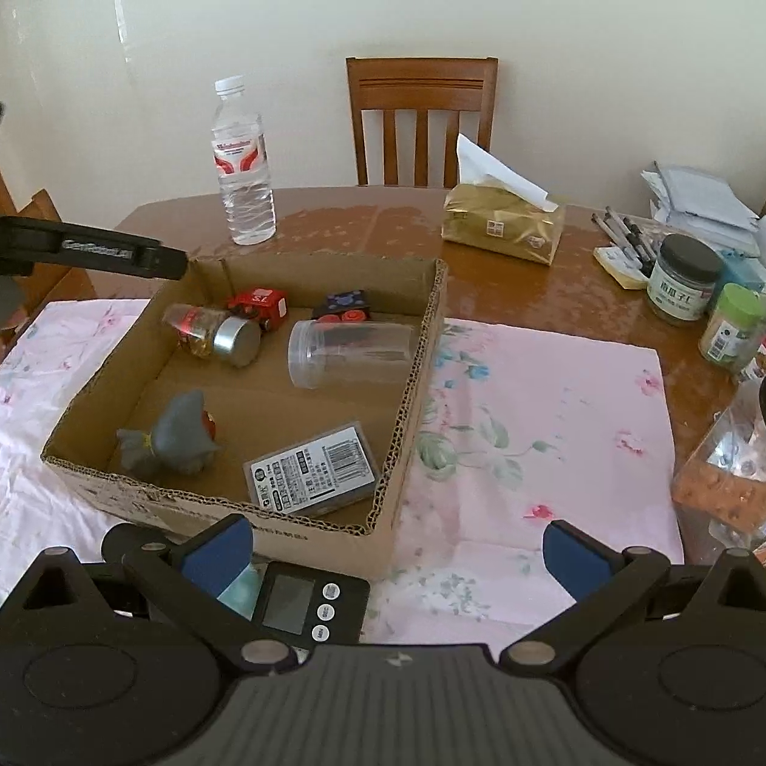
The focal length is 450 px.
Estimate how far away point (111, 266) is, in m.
0.16
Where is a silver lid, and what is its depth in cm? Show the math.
Pixel: (237, 338)
Edge pixels: (230, 363), (242, 318)
Span in pixels = √((242 - 230)² + (363 - 318)²) = 47 px
Actual span ≈ 3.8 cm
Distance = focal length × actual span / span in pixels = 450 × 3.8 / 47 = 36.4 cm
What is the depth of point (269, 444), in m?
0.33
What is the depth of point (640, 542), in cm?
27.3
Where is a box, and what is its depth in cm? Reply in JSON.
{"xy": [487, 217], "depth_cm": 45.8}
